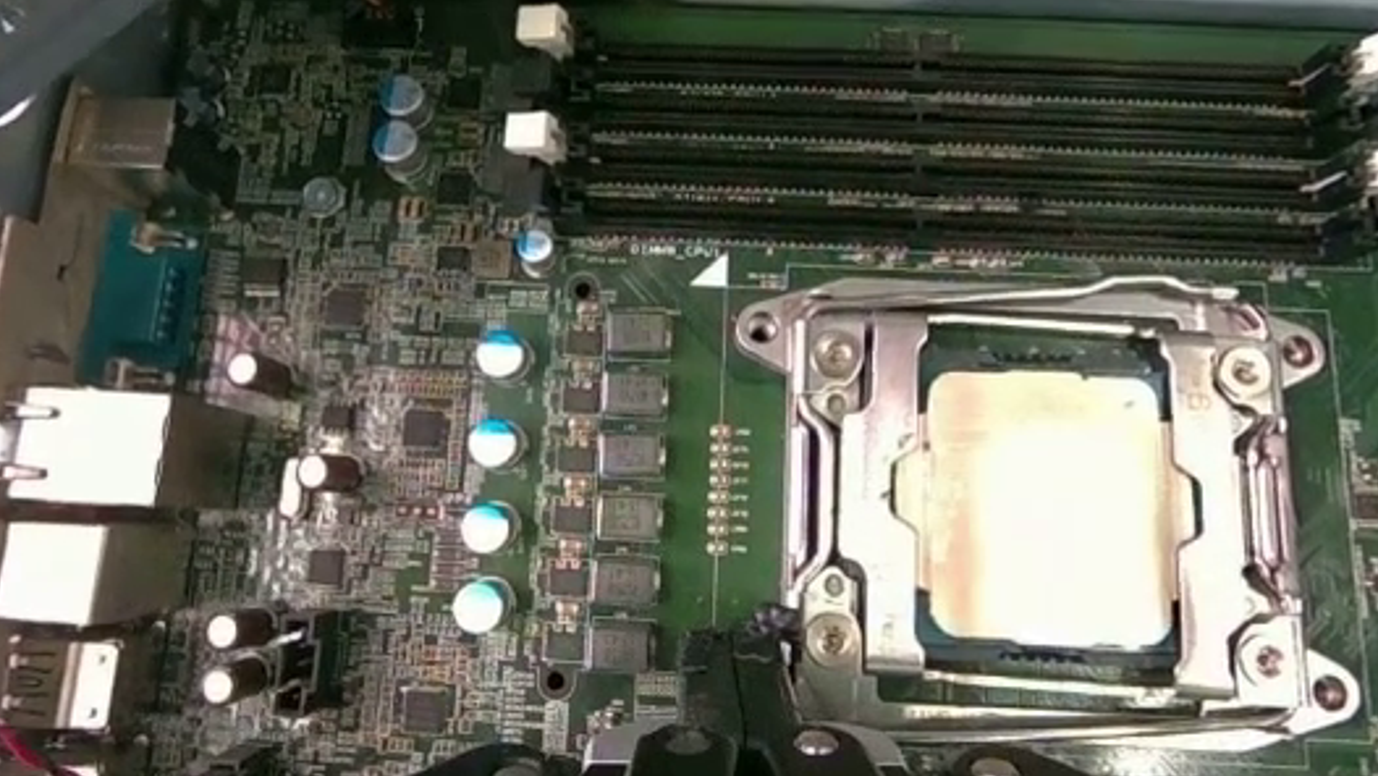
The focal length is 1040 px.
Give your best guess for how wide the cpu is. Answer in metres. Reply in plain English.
To grasp the cpu, the gripper must open about 0.045 m.
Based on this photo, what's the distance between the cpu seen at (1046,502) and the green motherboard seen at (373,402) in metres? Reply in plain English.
Straight-line distance, the cpu to the green motherboard: 0.117 m.
